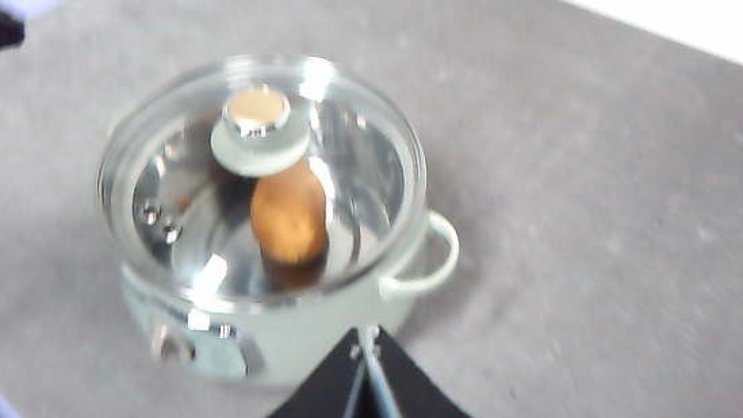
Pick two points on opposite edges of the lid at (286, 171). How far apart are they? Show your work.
Physical size ≈ 23.5 cm
Edge pixels: (115, 237), (408, 124)
Size in pixels = √((408 - 115)² + (237 - 124)²) = 314 px
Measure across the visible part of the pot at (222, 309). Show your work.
Physical size ≈ 23.5 cm
Edge pixels: (122, 277), (423, 154)
Size in pixels = √((423 - 122)² + (277 - 154)²) = 325 px
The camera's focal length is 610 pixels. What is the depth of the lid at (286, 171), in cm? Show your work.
Distance from the camera = focal length × physical size / size in pixels = 610 × 23.5 / 314 = 45.7 cm
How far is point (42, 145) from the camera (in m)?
0.678
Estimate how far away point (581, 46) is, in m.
0.764
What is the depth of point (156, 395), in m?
0.497
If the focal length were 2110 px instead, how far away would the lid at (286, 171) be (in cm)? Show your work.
Distance from the camera = focal length × physical size / size in pixels = 2110 × 23.5 / 314 = 157.9 cm
